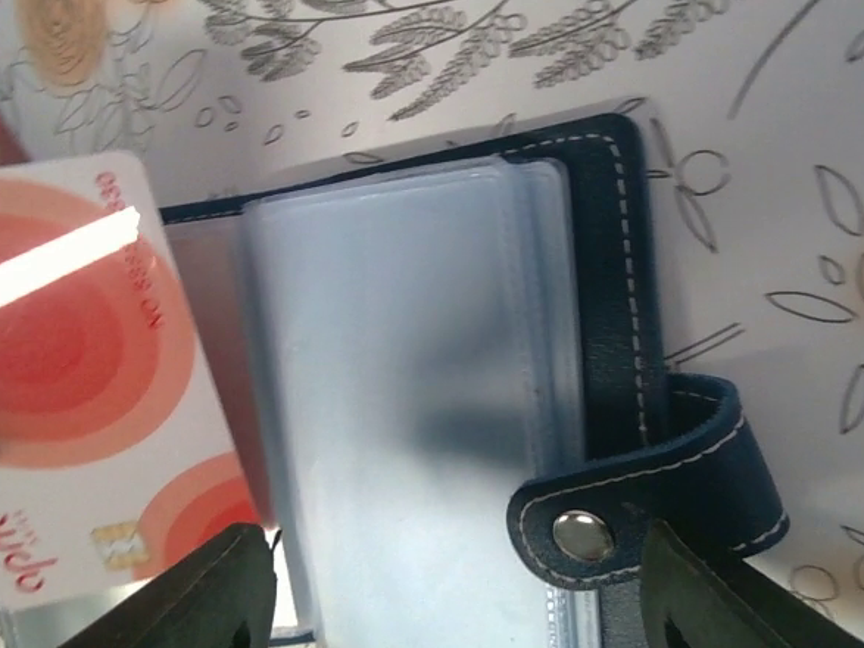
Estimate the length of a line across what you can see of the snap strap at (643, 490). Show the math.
Actual size ≈ 4.0 cm
Opposite edges: (512, 543), (757, 446)
Size in pixels = √((757 − 512)² + (543 − 446)²) = 264 px
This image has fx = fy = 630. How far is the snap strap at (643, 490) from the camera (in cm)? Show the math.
Distance = focal length × actual size ÷ size in pixels = 630 × 4.0 ÷ 264 = 9.5 cm
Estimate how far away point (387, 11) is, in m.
0.11
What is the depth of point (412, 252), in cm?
10.9
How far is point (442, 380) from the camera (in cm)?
11.1
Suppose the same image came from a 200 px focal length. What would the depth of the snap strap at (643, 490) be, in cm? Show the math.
Distance = focal length × actual size ÷ size in pixels = 200 × 4.0 ÷ 264 = 3.0 cm
